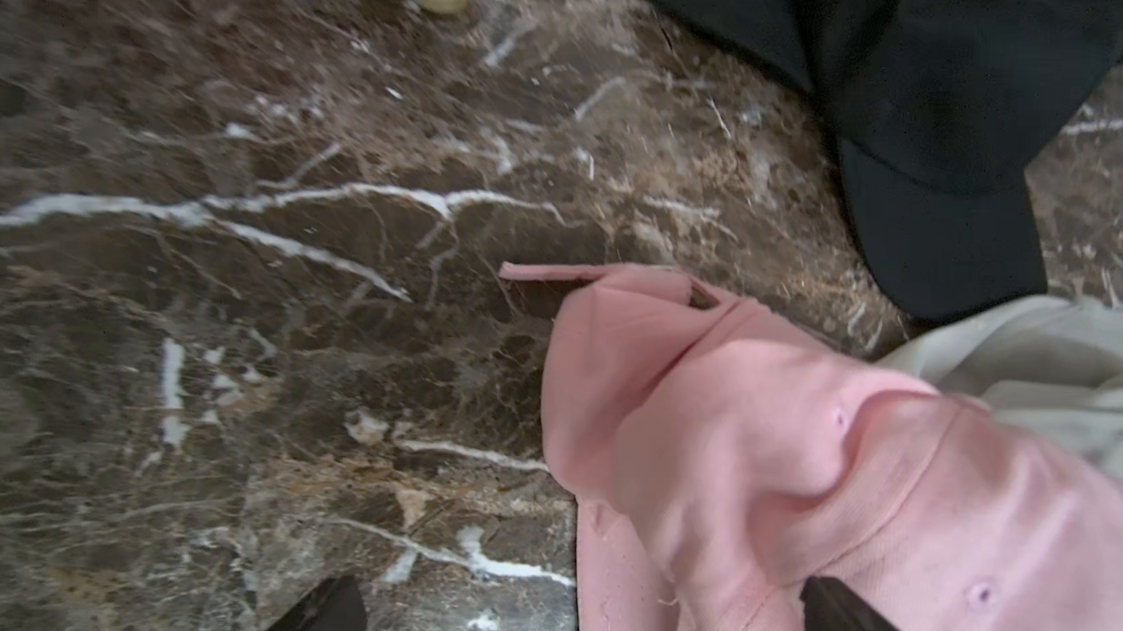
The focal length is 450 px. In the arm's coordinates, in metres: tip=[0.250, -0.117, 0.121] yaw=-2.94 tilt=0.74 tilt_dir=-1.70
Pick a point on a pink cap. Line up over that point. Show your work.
Pink cap: at (947, 535)
Spot straight below the gripper: (507, 518)
Error right in the picture ≈ 0.103 m
Error up in the picture ≈ 0.006 m, ignoring height (the point only appears below the landing spot because of the viewpoint)
Picture right, in the arm's axes = (cos(yaw), sin(yaw)) = (cos(-2.94), sin(-2.94)) = (-0.980, -0.200)
Picture up, in the arm's axes = (-sin(yaw), cos(yaw)) = (0.200, -0.980)
Move = error right · picture right + error up · picture up = 0.103 · (-0.980, -0.200) + 0.006 · (0.200, -0.980) = (-0.100, -0.026) m
Target = tip + move = (0.250, -0.117) + (-0.100, -0.026) = (0.150, -0.143) m
Length of the move = √((-0.100)² + (-0.026)²) = 0.103 m
Lined up to begin with (within 0.02 m)? 0.103 ≥ 0.02, so no
